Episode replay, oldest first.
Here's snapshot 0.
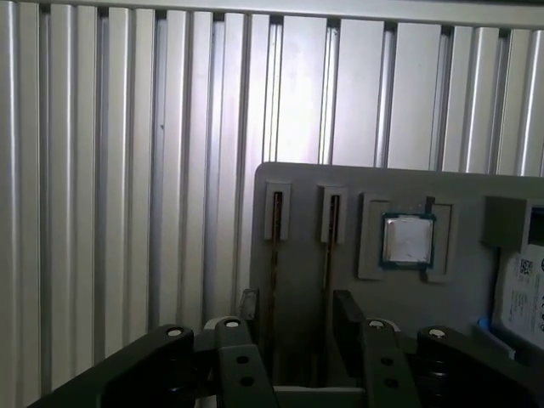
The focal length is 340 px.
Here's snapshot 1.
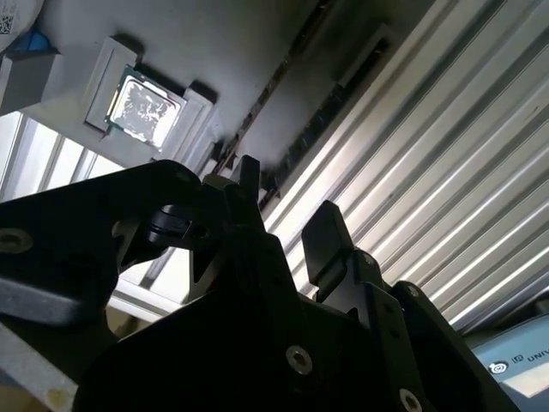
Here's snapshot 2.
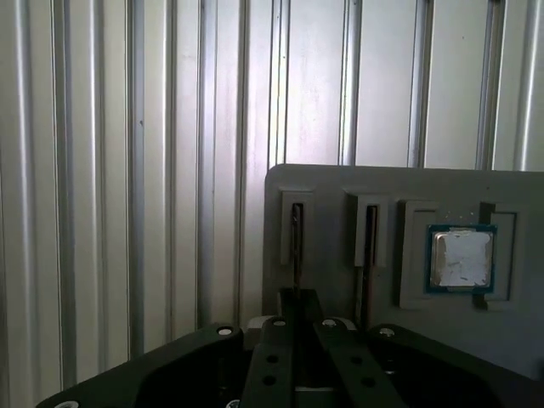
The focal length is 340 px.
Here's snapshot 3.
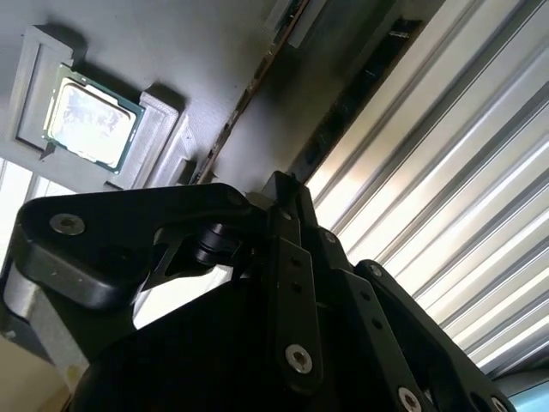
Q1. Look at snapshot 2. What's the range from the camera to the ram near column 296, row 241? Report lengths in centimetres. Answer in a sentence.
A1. Along the camera's viewing axis, the ram near column 296, row 241 is 17.1 cm out.

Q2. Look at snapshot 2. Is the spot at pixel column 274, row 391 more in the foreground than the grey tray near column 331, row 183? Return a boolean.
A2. True

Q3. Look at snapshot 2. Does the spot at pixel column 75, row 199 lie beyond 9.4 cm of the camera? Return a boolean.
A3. True

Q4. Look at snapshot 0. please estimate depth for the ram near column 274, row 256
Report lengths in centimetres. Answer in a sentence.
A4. The ram near column 274, row 256 is at a depth of 22.7 cm.

